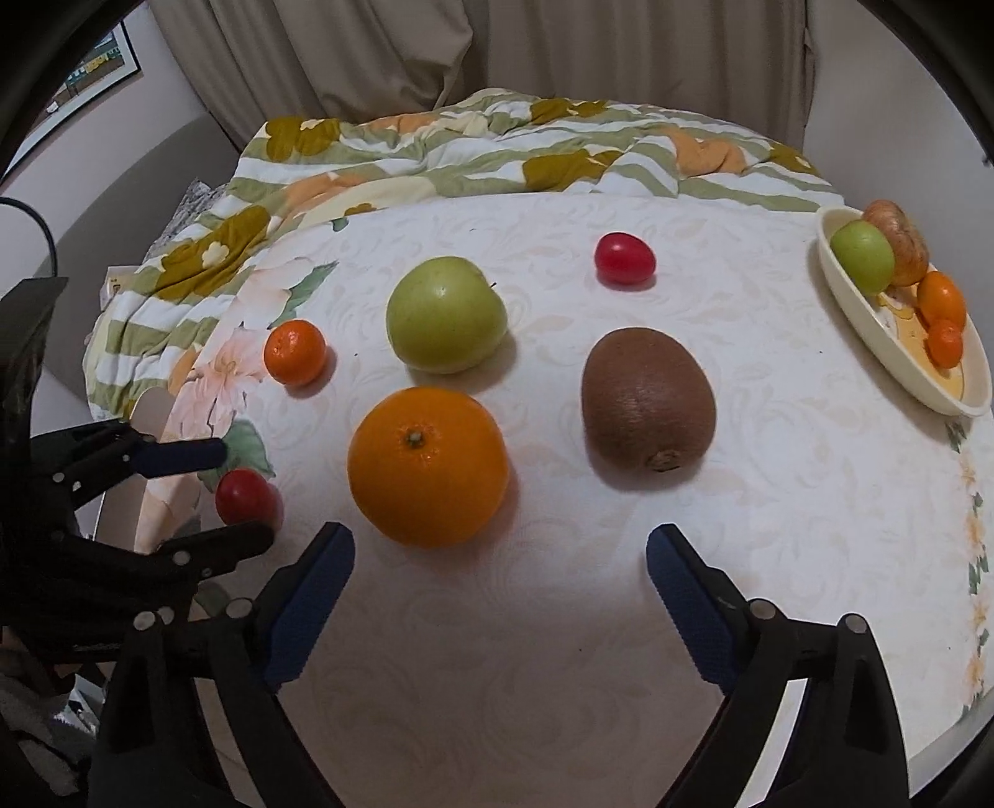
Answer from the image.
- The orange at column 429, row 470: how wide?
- roughly 5.5 cm
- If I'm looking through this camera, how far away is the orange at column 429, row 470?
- roughly 11.3 cm
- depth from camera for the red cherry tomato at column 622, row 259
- roughly 18.2 cm
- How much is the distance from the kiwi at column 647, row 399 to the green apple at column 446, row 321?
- roughly 8.3 cm
